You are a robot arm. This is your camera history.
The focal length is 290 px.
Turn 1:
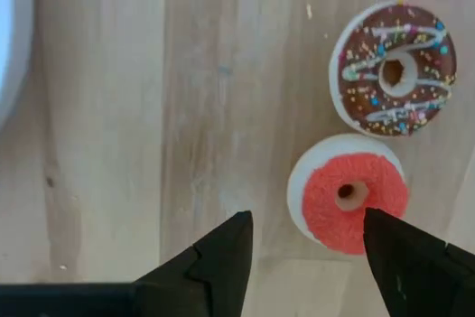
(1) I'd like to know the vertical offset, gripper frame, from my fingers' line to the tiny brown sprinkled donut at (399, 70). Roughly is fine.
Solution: Just 2 in up.
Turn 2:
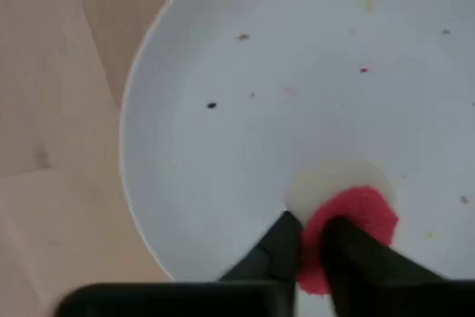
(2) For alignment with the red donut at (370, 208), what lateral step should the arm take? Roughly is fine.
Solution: Estimate: 1 in to the right.
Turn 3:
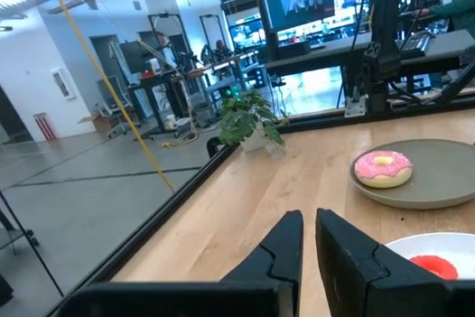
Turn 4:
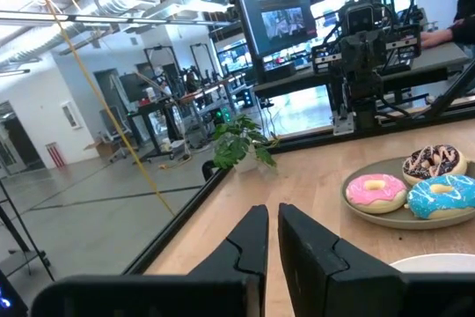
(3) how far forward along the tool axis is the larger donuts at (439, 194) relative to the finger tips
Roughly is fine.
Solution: Approximately 9 in.
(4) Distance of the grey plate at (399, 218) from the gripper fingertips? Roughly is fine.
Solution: That's about 14 in.
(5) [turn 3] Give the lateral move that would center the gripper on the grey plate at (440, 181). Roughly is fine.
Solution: It's 9 in to the right.
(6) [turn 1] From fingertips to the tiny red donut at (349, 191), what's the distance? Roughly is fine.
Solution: The fingertips are 1 in from the tiny red donut at (349, 191).
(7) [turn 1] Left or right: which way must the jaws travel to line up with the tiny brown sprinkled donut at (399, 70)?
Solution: Should be right.
